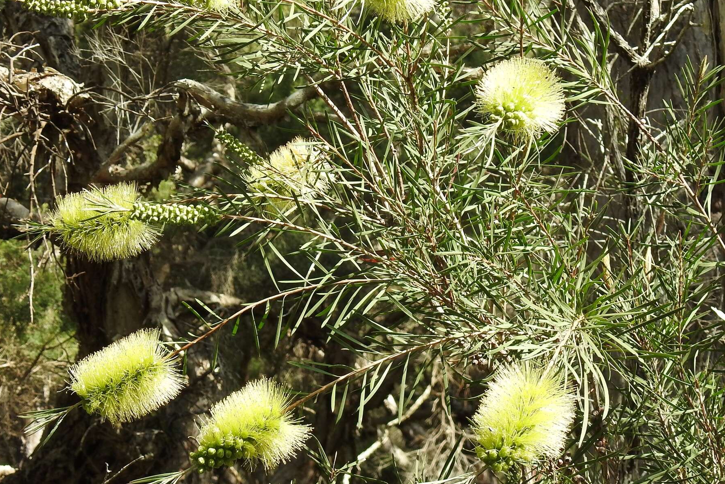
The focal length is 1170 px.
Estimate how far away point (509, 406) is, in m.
0.682
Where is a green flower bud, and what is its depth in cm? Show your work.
Location: (250, 429)
Opposite edges: (190, 456), (290, 414)
Apparent span = √((290 − 190)² + (456 − 414)²) = 108 px
Actual span ≈ 7.1 cm
Distance = focal length × actual span / apparent span = 1170 × 7.1 / 108 = 76.9 cm
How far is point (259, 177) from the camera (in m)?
0.889
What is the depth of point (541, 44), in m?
0.857
